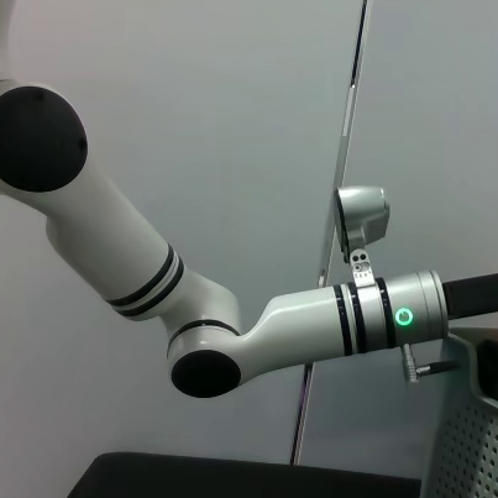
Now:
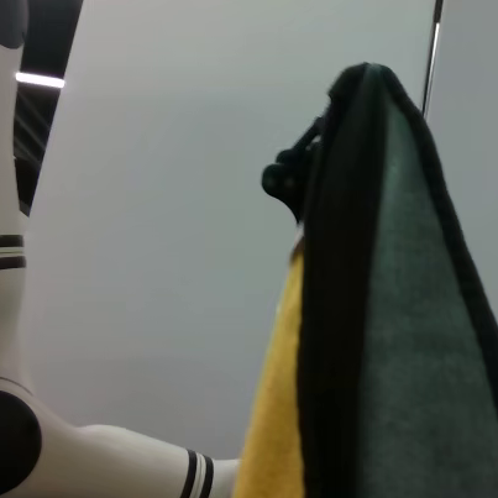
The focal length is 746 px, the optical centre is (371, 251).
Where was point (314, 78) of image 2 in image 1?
out of view
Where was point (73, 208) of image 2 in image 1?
out of view
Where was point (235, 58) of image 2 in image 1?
out of view
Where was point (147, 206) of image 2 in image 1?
out of view
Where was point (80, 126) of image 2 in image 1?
out of view
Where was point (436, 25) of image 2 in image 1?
out of view
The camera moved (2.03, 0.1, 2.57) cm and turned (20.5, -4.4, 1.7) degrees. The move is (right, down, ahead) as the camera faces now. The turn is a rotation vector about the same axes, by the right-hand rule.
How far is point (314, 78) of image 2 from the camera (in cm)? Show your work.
In image 1: out of view, so can't triangulate
Depth: about 81.2 cm
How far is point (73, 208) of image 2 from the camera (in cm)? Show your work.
In image 1: out of view, so can't triangulate
Depth: about 76.2 cm
